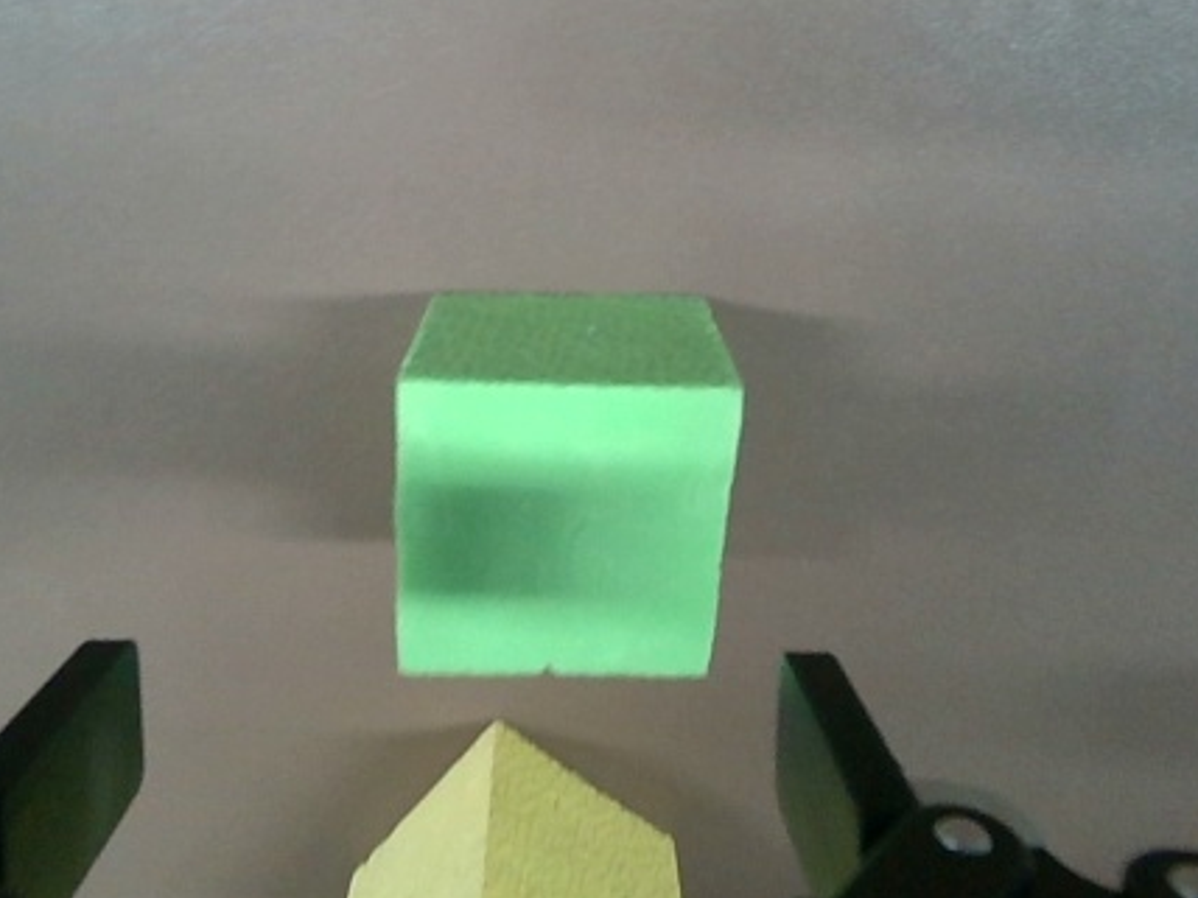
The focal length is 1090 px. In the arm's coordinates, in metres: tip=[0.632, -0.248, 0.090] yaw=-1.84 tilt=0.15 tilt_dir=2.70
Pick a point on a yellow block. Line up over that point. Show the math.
Yellow block: at (516, 851)
Spot straight below the gripper: (478, 589)
Gap right in the picture ≈ 0.005 m
Gap up in the picture ≈ -0.081 m
Picture right, in the arm's axes = (cos(yaw), sin(yaw)) = (cos(-1.84), sin(-1.84)) = (-0.266, -0.964)
Picture up, in the arm's axes = (-sin(yaw), cos(yaw)) = (0.964, -0.266)
Move = gap right * picture right + gap up * picture up = 0.005 * (-0.266, -0.964) + (-0.081) * (0.964, -0.266) = (-0.079, 0.017) m
New position = tip + move = (0.632, -0.248) + (-0.079, 0.017) = (0.553, -0.231) m
Length of the move = sqrt((-0.079)^2 + 0.017^2) = 0.081 m
Lined up already (within 0.02 m)? 0.081 >= 0.02, so no
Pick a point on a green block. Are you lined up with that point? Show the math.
Green block: at (564, 485)
Spot straight below the gripper: (478, 589)
Gap right in the picture ≈ 0.016 m
Gap up in the picture ≈ 0.021 m
Picture right, in the arm's axes = (cos(yaw), sin(yaw)) = (cos(-1.84), sin(-1.84)) = (-0.266, -0.964)
Picture up, in the arm's axes = (-sin(yaw), cos(yaw)) = (0.964, -0.266)
Move = gap right * picture right + gap up * picture up = 0.016 * (-0.266, -0.964) + 0.021 * (0.964, -0.266) = (0.016, -0.021) m
New position = tip + move = (0.632, -0.248) + (0.016, -0.021) = (0.648, -0.269) m
Length of the move = sqrt(0.016^2 + (-0.021)^2) = 0.026 m
Lined up (within 0.02 m)? 0.026 >= 0.02, so no
